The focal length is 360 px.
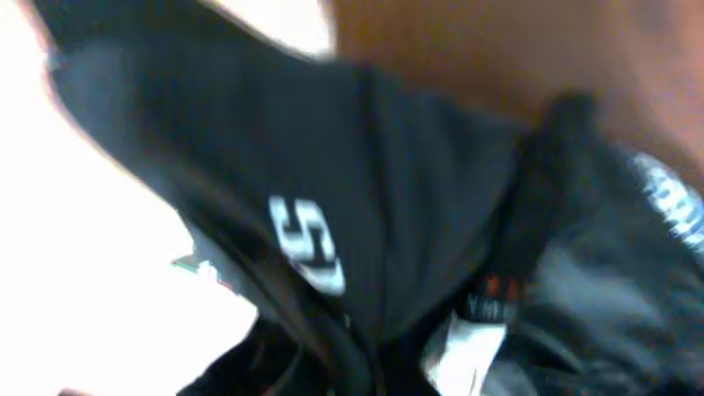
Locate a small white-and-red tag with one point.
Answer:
(473, 350)

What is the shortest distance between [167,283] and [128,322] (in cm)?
5.1

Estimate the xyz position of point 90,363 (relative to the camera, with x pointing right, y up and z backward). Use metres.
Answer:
(-0.181, -0.113, -0.242)

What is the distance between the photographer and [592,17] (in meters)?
0.115

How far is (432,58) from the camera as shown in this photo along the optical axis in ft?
0.406

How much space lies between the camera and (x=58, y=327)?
22.1 cm

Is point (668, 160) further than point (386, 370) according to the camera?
Yes

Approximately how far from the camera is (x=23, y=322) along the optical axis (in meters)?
0.220

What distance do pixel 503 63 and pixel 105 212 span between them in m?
0.186

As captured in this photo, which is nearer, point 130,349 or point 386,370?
point 386,370

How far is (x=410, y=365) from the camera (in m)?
0.062

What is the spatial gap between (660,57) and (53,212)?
26.2 cm

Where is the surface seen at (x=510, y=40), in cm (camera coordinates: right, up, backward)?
(5.3, 5.4, -12.0)

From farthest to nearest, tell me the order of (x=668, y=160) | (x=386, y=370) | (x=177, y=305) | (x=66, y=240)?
(x=177, y=305) > (x=66, y=240) > (x=668, y=160) > (x=386, y=370)

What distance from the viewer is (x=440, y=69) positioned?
4.95 inches

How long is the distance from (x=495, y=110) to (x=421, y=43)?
0.037 metres

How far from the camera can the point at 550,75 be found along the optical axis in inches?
4.94

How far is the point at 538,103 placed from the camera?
0.130 m
